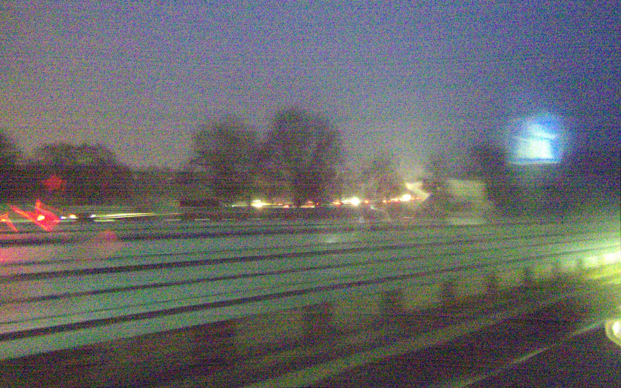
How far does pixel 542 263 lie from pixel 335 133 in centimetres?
2960

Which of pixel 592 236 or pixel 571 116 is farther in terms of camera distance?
pixel 592 236

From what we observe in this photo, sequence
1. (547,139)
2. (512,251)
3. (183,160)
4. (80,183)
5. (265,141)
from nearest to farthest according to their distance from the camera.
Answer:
(512,251)
(547,139)
(183,160)
(265,141)
(80,183)

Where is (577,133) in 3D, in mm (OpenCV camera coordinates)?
(4726, -1088, 5680)

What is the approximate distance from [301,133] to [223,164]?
325 inches

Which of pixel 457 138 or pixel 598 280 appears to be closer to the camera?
pixel 457 138

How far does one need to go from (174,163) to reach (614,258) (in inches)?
1099

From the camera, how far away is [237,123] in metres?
30.4

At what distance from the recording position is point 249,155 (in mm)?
28653

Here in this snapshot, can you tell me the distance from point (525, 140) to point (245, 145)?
24.5 m

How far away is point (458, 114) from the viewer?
12.7 ft

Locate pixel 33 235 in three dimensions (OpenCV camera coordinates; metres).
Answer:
(-10.67, 1.44, 12.15)

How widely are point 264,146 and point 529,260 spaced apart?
2787 cm

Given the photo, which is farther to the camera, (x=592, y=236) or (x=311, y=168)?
(x=311, y=168)

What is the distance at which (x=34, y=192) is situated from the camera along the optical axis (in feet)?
39.9

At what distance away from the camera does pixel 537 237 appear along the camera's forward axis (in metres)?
5.53

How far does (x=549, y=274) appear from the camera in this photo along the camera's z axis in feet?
18.7

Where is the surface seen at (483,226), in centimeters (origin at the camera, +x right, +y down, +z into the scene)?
(229, 39, 429)

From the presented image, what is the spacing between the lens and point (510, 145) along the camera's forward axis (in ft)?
21.5

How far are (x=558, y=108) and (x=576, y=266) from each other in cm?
294

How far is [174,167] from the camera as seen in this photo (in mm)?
28409

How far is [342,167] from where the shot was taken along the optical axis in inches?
1425

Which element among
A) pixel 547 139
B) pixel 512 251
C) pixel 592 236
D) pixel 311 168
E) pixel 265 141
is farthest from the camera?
pixel 311 168
